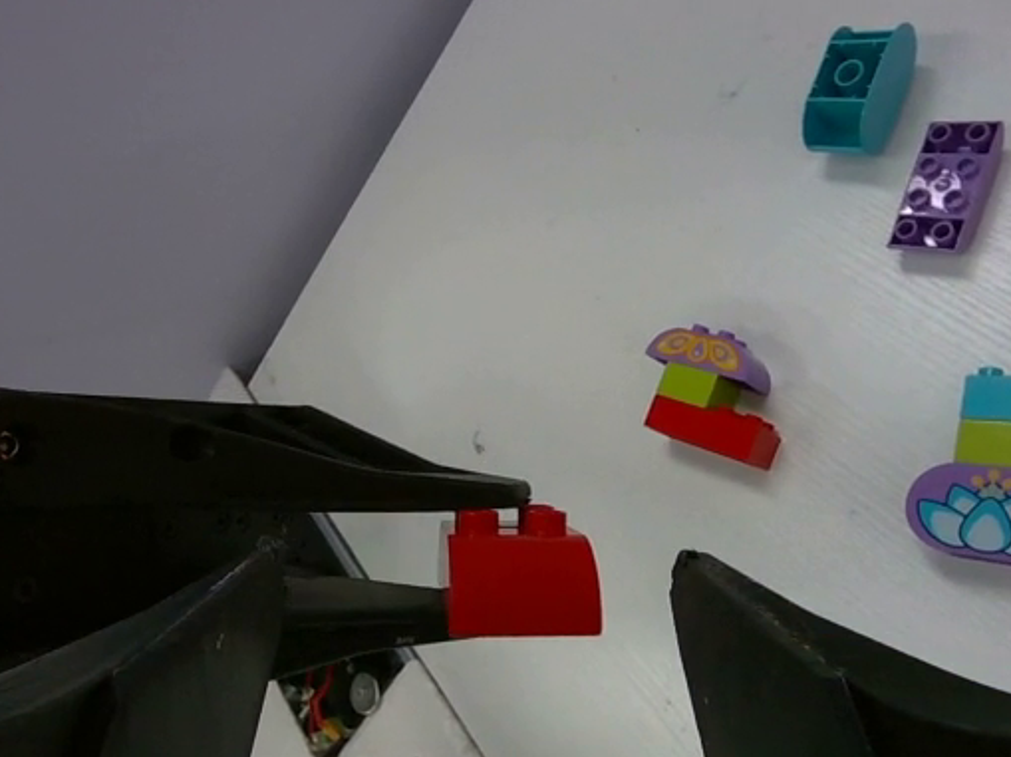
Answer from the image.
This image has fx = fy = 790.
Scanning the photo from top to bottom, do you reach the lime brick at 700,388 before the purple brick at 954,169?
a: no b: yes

a

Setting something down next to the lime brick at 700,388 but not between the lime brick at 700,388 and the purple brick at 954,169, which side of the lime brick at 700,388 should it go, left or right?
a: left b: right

a

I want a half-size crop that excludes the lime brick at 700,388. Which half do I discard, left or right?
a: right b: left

a

